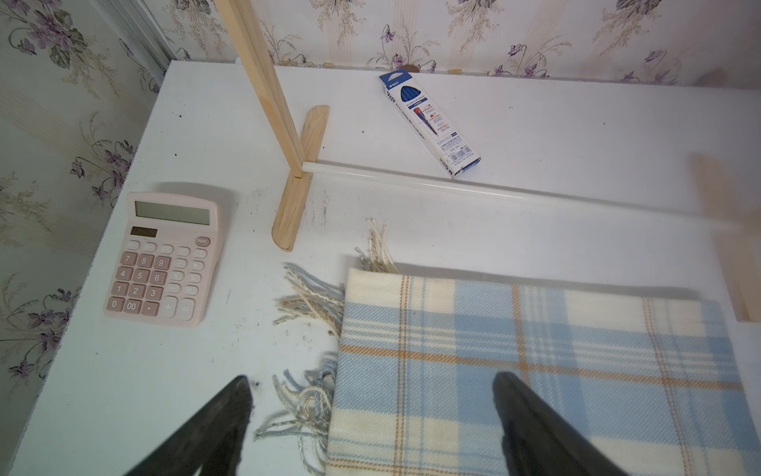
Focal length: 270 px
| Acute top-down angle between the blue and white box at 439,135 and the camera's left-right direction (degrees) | 57 degrees |
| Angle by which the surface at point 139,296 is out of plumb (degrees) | 80 degrees |
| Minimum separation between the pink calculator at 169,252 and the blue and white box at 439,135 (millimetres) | 289 mm |
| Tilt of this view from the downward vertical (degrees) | 20 degrees |
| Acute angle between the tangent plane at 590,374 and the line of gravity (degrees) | 90 degrees |
